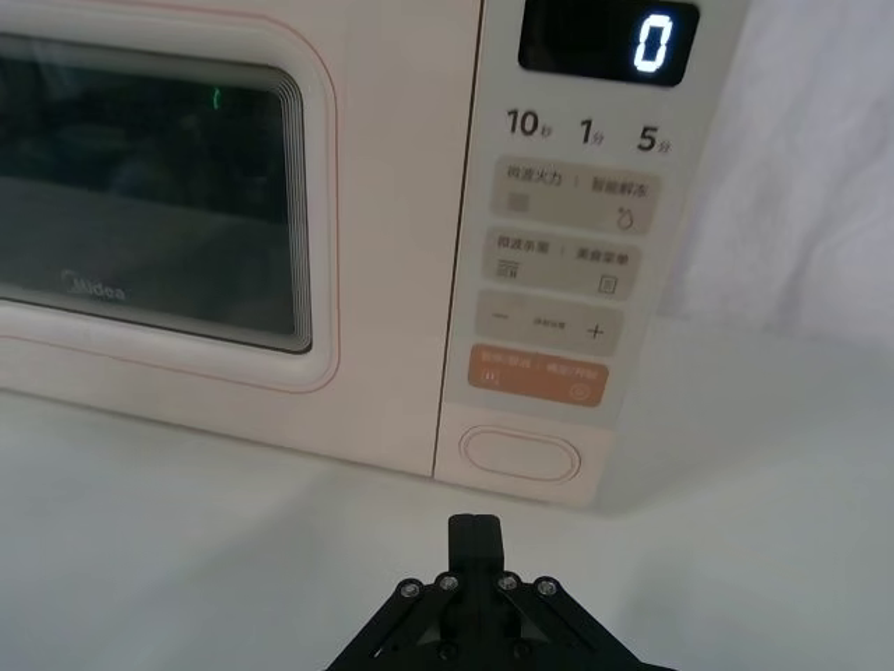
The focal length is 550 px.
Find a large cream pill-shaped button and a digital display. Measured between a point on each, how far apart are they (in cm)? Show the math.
Large cream pill-shaped button: pixel (497, 450), depth ≈ 26.2 cm
Digital display: pixel (619, 41), depth ≈ 16.9 cm
Gap across the image ≈ 14.8 cm
Depth gap = 26.2 − 16.9 = 9.3 cm
Straight-line distance = √(gap across the image² + depth gap²) = √(14.8² + 9.3²) = 17.5 cm
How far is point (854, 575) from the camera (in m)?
0.271
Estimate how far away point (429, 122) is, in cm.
19.2
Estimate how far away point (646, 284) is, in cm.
20.7
